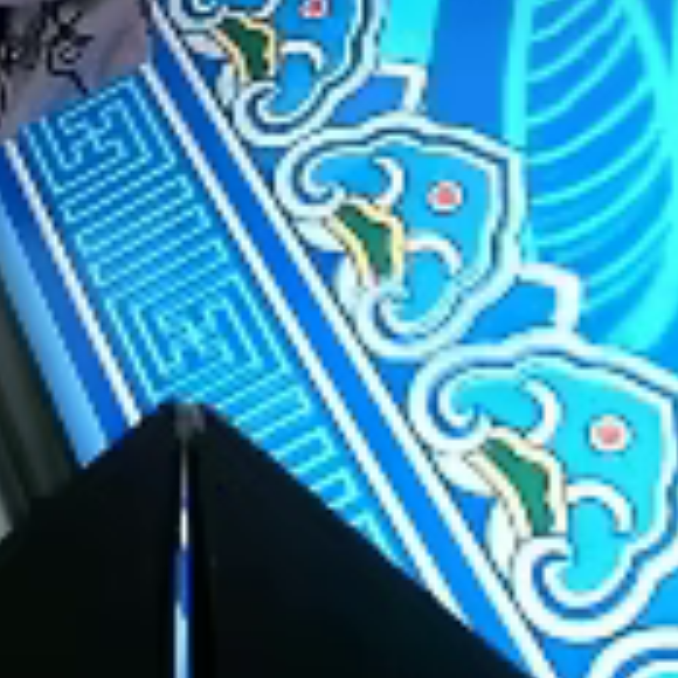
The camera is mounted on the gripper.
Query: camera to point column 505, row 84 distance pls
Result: 0.484 meters.
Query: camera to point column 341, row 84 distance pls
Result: 0.504 meters.
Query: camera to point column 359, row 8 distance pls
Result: 0.517 meters.
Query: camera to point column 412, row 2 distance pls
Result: 0.511 meters.
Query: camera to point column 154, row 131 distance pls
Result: 0.518 meters.
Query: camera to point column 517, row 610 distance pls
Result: 0.404 meters.
